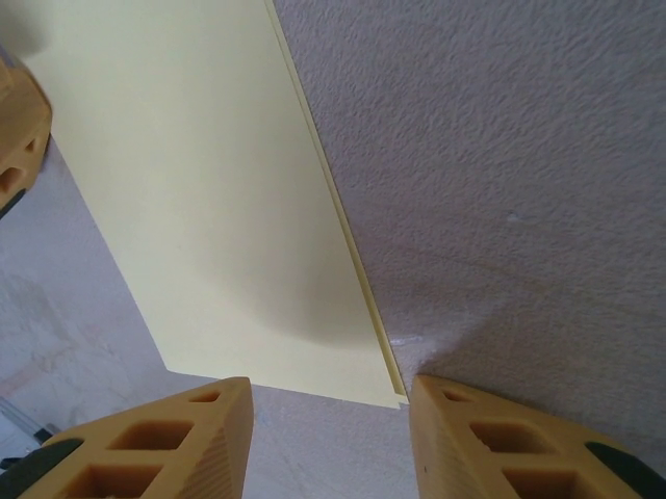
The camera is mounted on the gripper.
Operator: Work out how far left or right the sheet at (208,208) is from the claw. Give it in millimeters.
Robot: 32 millimeters left.
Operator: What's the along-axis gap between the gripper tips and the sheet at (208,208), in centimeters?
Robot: Approximately 2.8 centimeters.
